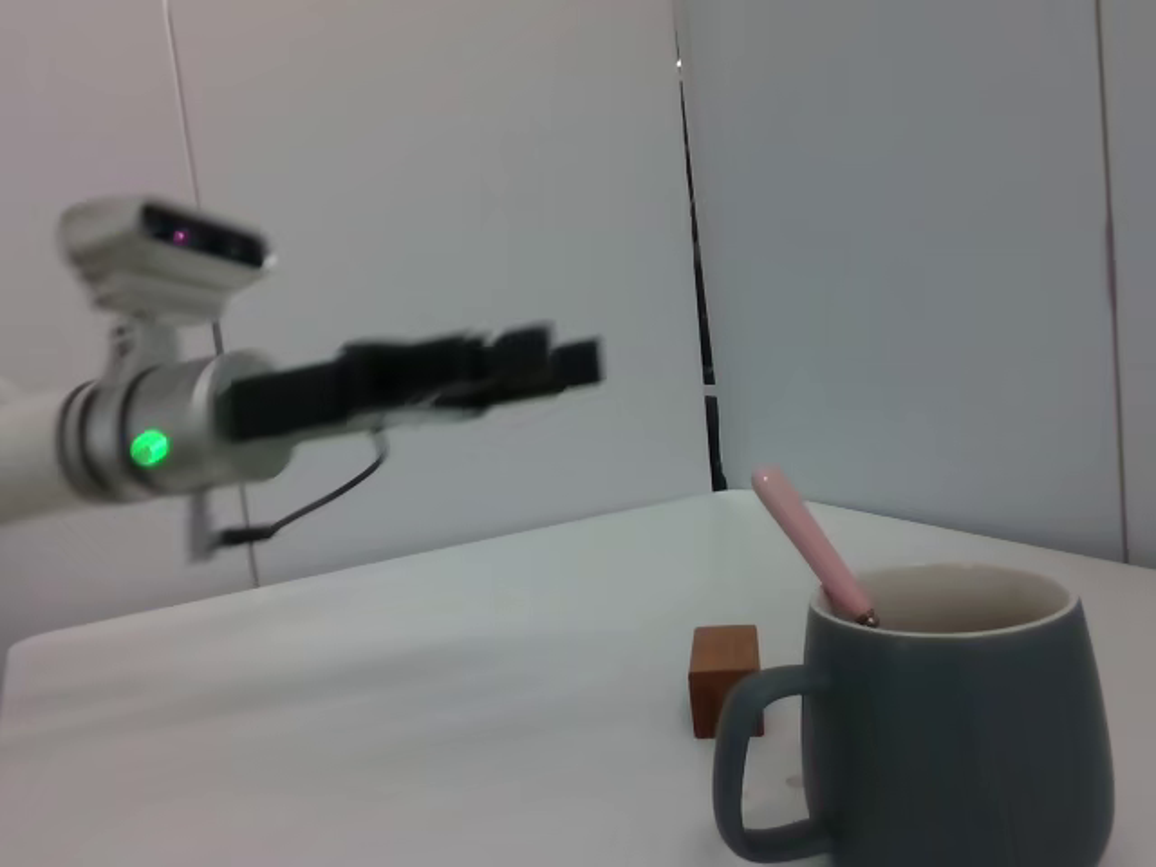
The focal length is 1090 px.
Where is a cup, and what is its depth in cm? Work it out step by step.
Position in the image: (958, 748)
Edge pixels: (721, 716), (1104, 716)
Apparent span = 1104 - 721 = 383 px
Actual span ≈ 11.3 cm
Depth = focal length · actual span / apparent span = 1090 · 11.3 / 383 = 32.2 cm
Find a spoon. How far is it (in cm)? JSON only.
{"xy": [804, 531], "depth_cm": 37.1}
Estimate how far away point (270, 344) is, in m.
0.808
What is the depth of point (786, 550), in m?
0.772
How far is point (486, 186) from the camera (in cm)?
86.6
